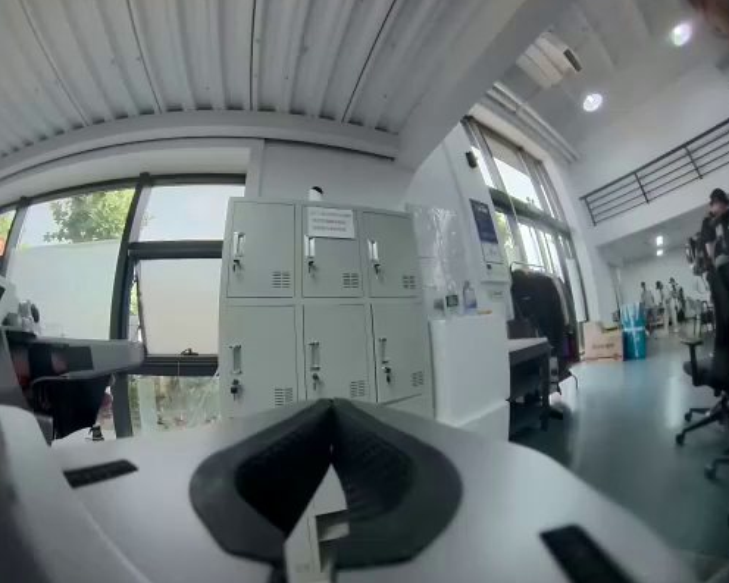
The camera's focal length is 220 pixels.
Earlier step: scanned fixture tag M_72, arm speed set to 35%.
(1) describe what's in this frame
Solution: A wide-angle view over a black gripper toward a block of grey lockers, with big windows on the left and an open workspace with a desk chair and boxes on the right.
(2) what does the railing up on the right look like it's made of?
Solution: Dark-painted metal
(3) How far is it from the lockers at column 319, row 310 over to the spot at column 212, row 314, in m? Round it.
Solution: 1.0 meters
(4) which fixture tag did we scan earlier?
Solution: The scanned fixture tag was M_72.
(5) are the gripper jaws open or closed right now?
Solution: The black jaw tips are touching at the far end, so it looks closed.
(6) How distant is the spot at column 271, row 312 from the spot at column 501, row 193, in m? Round it.
Solution: 3.5 meters
(7) Where along the depth axis is the lockers at column 319, row 310, counting from the camera, in m? Round it.
Solution: 0.9 meters
